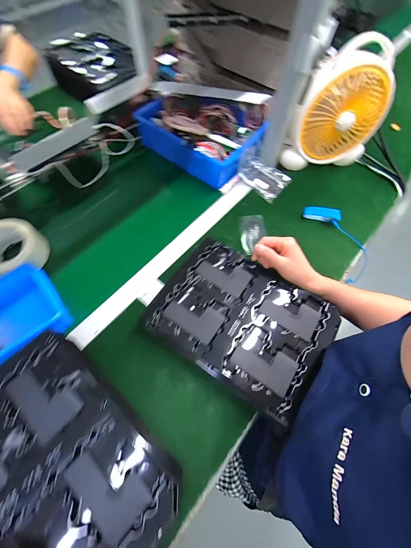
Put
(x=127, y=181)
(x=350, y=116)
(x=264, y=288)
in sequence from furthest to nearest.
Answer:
1. (x=127, y=181)
2. (x=350, y=116)
3. (x=264, y=288)

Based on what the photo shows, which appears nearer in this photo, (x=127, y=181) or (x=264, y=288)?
(x=264, y=288)

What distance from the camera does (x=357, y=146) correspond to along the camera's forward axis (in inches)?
23.38

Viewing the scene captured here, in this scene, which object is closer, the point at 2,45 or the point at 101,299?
the point at 101,299

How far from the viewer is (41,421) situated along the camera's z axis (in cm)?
29.9

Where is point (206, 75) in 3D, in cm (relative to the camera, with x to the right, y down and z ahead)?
(0.3, -58.3, 68.5)

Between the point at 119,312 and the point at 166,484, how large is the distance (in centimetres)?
27.3

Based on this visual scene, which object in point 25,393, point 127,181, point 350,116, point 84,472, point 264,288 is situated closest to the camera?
point 84,472

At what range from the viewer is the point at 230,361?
373 mm

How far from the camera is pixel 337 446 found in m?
0.227

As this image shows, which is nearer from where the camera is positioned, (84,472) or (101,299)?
(84,472)

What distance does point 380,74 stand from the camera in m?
0.480

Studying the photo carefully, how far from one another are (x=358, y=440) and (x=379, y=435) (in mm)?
24

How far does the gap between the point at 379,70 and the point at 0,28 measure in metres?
0.996

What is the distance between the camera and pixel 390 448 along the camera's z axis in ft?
0.607

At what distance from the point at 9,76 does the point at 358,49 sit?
0.824 m

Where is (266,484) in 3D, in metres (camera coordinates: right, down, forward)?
(0.100, 0.344, 0.382)

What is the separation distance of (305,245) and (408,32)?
4.114 feet

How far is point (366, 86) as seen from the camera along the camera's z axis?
1.643ft

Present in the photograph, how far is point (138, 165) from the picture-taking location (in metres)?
0.649

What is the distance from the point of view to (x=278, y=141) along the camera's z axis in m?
0.579

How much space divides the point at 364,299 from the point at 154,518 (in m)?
0.444

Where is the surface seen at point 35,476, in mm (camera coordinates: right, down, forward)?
(-197, 234, 270)
